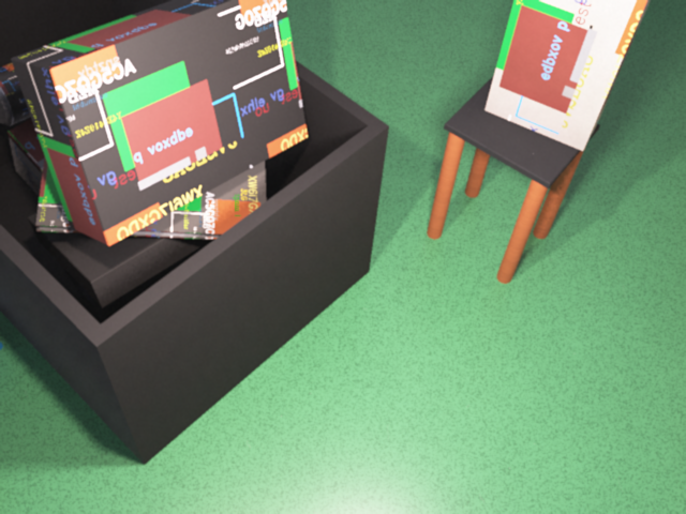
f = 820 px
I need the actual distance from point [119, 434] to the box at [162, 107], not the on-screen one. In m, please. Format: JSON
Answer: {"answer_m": 0.301}
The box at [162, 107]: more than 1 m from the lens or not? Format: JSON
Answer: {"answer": false}
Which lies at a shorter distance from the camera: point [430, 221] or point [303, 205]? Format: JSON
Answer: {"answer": "point [303, 205]"}
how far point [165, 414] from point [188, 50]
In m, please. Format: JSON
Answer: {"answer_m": 0.307}
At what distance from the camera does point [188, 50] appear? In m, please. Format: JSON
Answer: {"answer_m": 0.623}
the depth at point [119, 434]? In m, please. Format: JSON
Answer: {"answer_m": 0.732}
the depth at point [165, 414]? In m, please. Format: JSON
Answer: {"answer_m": 0.704}
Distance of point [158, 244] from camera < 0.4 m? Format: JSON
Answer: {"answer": false}
